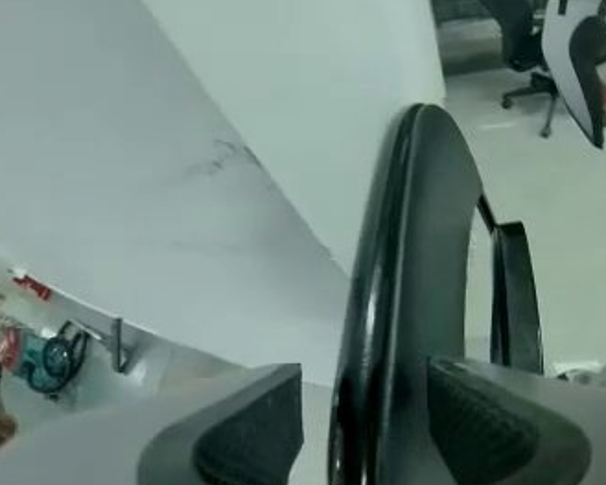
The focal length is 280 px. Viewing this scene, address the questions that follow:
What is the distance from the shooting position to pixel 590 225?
2.582ft

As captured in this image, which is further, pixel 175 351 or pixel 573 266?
pixel 175 351

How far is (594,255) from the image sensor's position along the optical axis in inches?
28.83

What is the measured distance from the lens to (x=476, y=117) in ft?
4.694

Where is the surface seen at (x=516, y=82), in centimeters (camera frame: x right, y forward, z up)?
(146.3, 141.3, 115.0)

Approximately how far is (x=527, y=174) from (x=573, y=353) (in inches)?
34.51

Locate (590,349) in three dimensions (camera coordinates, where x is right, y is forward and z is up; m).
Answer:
(0.946, 0.607, -0.393)

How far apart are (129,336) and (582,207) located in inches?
89.58

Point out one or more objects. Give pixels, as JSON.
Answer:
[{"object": "backrest", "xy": [404, 310]}]

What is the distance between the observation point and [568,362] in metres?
0.636

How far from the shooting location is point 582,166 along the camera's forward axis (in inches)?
35.86

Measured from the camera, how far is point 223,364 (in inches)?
53.15

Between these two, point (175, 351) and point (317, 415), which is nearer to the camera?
point (317, 415)

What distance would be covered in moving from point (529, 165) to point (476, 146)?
0.326 meters

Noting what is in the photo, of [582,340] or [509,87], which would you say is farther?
[509,87]

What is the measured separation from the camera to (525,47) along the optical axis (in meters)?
0.968

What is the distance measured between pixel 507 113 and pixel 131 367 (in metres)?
2.498

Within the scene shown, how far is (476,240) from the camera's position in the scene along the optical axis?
105.7 centimetres
